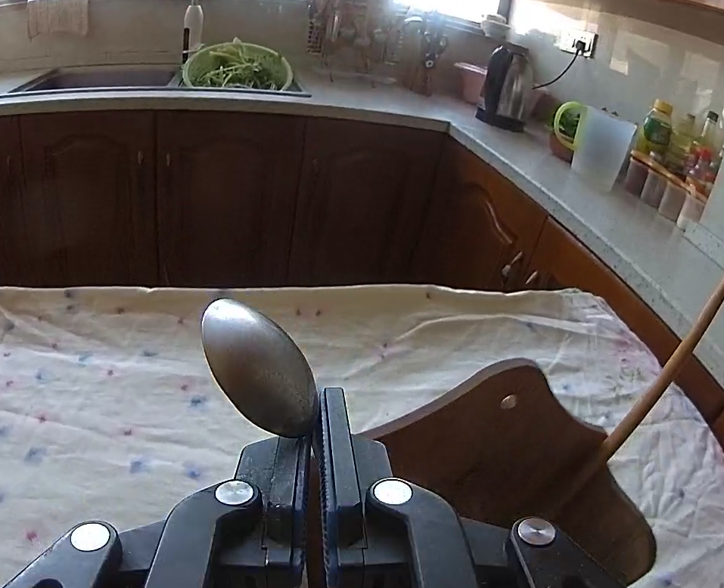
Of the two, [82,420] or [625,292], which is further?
[625,292]

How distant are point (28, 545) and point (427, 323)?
38.3 centimetres

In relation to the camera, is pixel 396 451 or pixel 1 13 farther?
pixel 1 13

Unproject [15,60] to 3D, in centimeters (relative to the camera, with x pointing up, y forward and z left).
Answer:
(80.0, 110.8, 114.8)

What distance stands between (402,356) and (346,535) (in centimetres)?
34.7

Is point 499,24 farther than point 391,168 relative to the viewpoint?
Yes

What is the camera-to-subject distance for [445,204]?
115.9cm

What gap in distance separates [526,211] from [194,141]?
0.74 metres

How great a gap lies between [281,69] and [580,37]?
3.328 ft

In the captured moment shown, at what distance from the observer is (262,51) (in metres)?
1.19

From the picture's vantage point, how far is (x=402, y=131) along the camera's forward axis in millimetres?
1108

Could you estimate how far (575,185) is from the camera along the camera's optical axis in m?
0.86

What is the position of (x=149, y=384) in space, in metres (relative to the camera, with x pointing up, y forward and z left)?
(-0.071, 0.330, 0.162)

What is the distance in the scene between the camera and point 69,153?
90.9cm

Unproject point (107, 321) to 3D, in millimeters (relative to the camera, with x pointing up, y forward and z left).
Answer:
(-25, 363, 220)

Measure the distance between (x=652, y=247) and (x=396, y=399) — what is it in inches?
22.41

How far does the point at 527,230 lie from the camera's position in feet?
2.75

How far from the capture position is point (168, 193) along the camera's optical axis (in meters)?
1.05

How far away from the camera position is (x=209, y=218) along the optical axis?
3.657 feet

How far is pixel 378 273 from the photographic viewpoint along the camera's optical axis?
1.34m

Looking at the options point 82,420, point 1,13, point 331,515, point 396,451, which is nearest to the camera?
point 331,515

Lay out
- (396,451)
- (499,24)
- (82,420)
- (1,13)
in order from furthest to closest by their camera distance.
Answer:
(499,24) → (1,13) → (82,420) → (396,451)

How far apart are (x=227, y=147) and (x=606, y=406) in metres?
0.94
